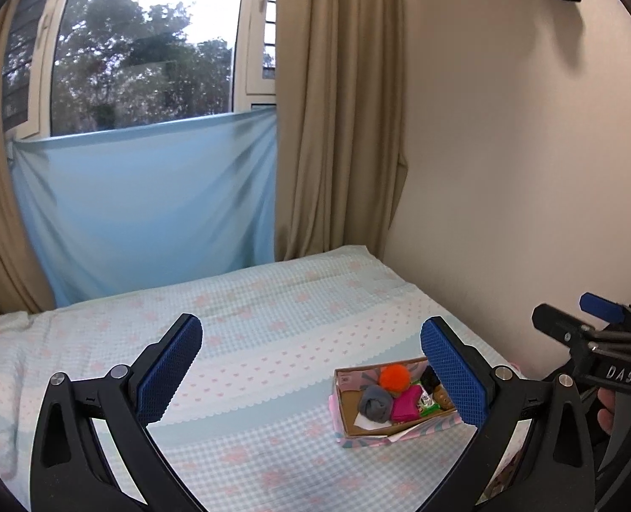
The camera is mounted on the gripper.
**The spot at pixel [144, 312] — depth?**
75.2 centimetres

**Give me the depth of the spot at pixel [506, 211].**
67.0 centimetres

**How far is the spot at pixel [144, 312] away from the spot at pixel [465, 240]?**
117.9 centimetres

